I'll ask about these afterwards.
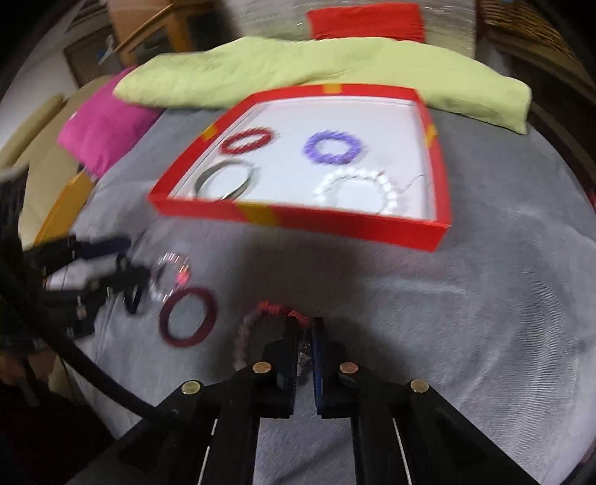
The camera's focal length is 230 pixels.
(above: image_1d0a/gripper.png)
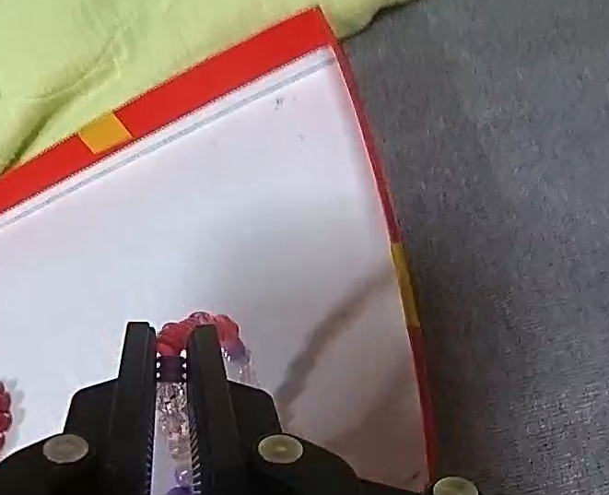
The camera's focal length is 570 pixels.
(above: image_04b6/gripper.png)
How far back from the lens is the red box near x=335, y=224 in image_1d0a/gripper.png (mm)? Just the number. 146
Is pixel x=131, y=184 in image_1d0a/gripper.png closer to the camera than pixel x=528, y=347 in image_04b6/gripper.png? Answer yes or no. No.
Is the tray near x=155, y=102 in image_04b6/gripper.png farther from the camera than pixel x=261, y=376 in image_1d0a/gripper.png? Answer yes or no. Yes.
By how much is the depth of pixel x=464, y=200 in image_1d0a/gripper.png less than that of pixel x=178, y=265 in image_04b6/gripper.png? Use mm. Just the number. 65
